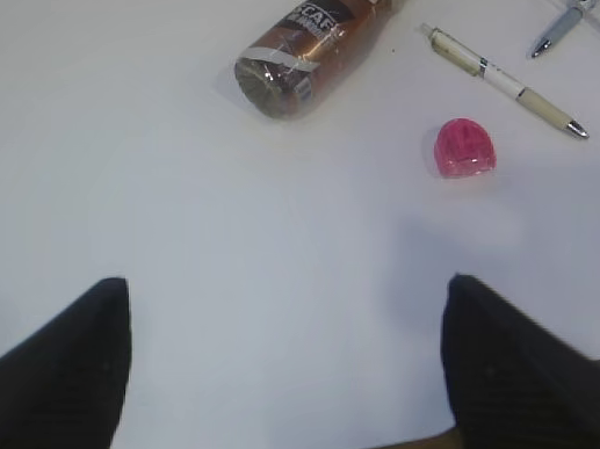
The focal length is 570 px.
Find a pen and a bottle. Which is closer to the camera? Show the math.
Pen: pixel (448, 46), depth ≈ 44.9 cm
Bottle: pixel (286, 72), depth ≈ 39.5 cm
Depths: 39.5 < 44.9
Closer to the camera: bottle
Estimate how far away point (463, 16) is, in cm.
47.0
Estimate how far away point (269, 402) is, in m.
0.356
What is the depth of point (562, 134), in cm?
41.6
